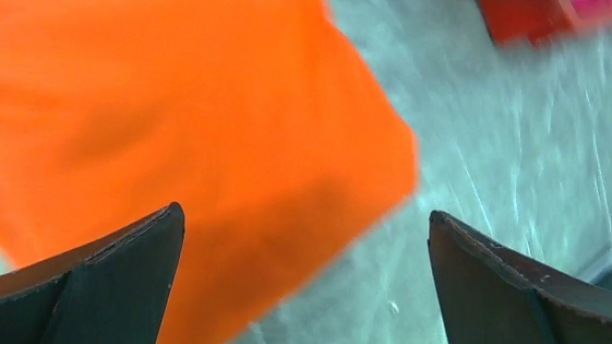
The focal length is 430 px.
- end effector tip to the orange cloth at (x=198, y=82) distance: 11.8 cm
